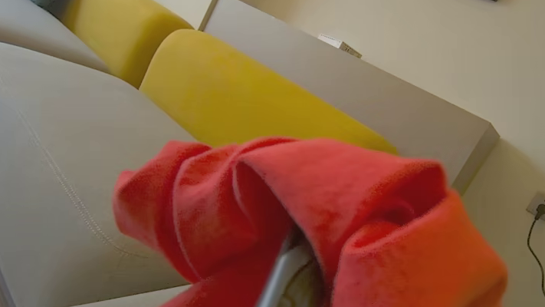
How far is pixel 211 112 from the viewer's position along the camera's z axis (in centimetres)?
131.3

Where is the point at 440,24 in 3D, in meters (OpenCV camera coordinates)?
(0.682, -0.527, 1.436)

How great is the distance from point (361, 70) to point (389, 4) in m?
0.538

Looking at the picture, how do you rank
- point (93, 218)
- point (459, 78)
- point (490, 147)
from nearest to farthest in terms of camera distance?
point (93, 218), point (490, 147), point (459, 78)

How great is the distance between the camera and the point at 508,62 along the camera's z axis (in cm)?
124.6

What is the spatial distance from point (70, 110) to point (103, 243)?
489mm

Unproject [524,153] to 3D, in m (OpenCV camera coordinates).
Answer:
(0.845, 0.003, 1.165)

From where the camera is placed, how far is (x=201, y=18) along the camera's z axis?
6.294ft

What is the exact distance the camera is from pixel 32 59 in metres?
1.232

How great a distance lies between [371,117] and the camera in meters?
1.225

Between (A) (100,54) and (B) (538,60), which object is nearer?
(B) (538,60)

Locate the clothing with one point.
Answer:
(366, 236)

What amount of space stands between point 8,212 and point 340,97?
948 millimetres

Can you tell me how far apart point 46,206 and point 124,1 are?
4.407 feet

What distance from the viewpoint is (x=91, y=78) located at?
130.0 centimetres

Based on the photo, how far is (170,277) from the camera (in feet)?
2.248

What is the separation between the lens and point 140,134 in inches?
41.48

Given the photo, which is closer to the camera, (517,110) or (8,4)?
(517,110)
